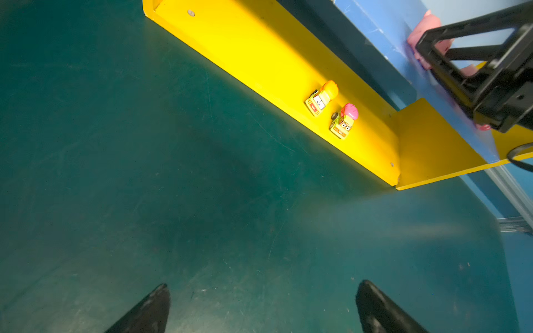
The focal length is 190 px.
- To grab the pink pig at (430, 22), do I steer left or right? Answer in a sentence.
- Aligning the TCP with the pink pig at (430, 22) requires a shift to the right.
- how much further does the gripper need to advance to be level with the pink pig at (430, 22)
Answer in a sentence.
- Projected onto the approach axis, the distance from the fingertips to the pink pig at (430, 22) comes to 0.140 meters.
